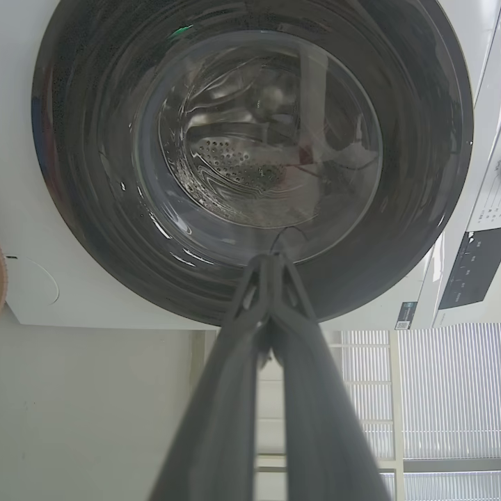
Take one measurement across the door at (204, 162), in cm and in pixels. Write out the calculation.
Physical span ≈ 48.5 cm
Edges: (40, 162), (468, 162)
Apparent span = 468 - 40 = 428 px
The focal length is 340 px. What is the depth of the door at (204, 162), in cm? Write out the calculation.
Distance = focal length · physical span / apparent span = 340 · 48.5 / 428 = 38.5 cm
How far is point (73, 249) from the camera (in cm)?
50.2
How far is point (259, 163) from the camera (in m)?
0.466
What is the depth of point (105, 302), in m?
0.564
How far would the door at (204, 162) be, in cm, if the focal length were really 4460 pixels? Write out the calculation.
Distance = focal length · physical span / apparent span = 4460 · 48.5 / 428 = 505.4 cm
